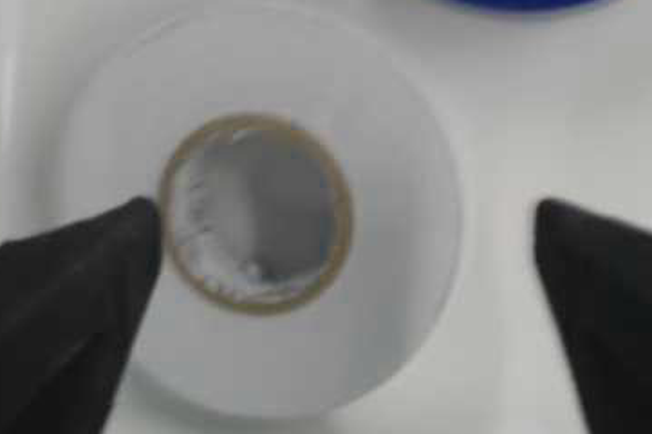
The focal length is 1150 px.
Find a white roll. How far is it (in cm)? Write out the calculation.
Pixel: (297, 165)
Edges: (176, 20), (359, 394)
Size in pixels = √((359 - 176)² + (394 - 20)²) = 416 px
Physical size ≈ 7.6 cm
Depth = focal length · physical size / size in pixels = 1150 · 7.6 / 416 = 21.0 cm
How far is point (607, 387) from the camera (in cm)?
13.8
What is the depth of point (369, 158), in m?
0.208
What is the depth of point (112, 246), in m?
0.147
